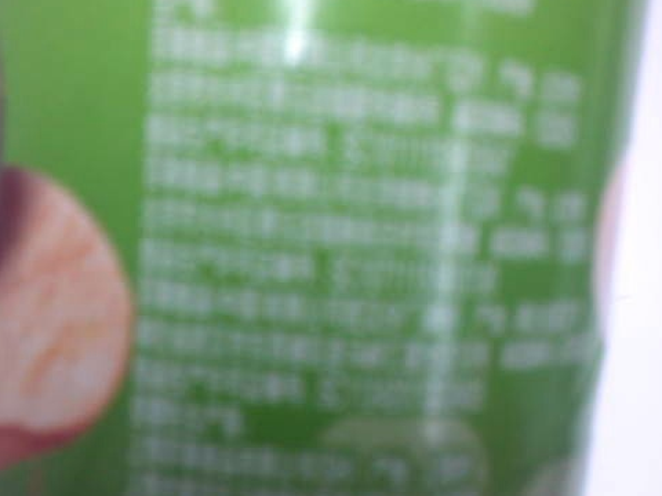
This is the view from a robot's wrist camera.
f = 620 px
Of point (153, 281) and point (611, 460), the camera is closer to point (153, 281).
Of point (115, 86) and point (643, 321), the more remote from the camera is point (643, 321).
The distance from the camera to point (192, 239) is 38 millimetres.
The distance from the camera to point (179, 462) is 39 millimetres.
